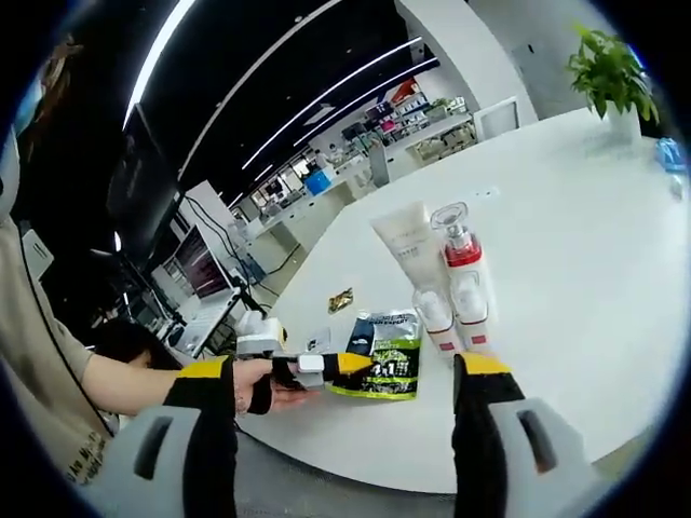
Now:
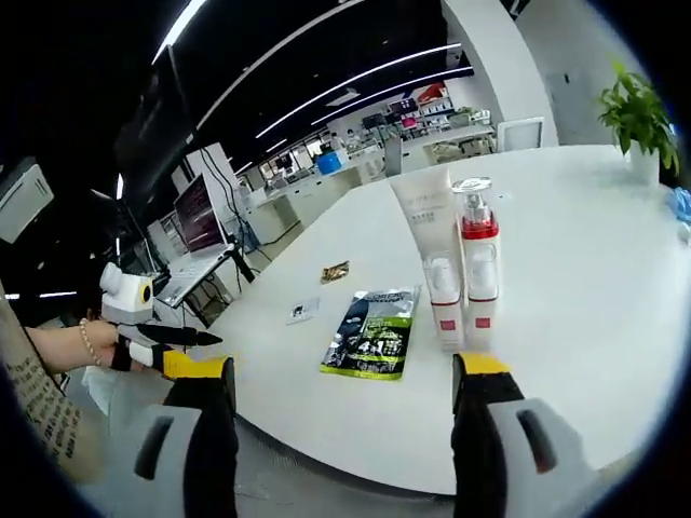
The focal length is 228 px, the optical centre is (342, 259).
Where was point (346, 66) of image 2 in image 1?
[315, 82]
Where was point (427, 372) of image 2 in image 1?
[438, 389]
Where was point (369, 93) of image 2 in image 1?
[343, 104]
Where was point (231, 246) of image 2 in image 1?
[238, 290]
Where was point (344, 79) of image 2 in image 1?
[317, 95]
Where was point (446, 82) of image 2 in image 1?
[416, 78]
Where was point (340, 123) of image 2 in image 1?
[321, 139]
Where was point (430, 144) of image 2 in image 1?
[412, 144]
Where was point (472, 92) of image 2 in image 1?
[442, 82]
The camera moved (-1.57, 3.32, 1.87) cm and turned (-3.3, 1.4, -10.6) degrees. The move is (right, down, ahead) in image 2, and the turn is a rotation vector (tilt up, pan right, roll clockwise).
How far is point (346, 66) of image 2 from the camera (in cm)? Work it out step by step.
Same point in image 1: (315, 82)
Lens distortion: too large to triangulate
Depth ≈ 316.9 cm
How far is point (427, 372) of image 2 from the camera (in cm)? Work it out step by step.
Same point in image 1: (438, 389)
Lens distortion: too large to triangulate
Depth ≈ 21.4 cm
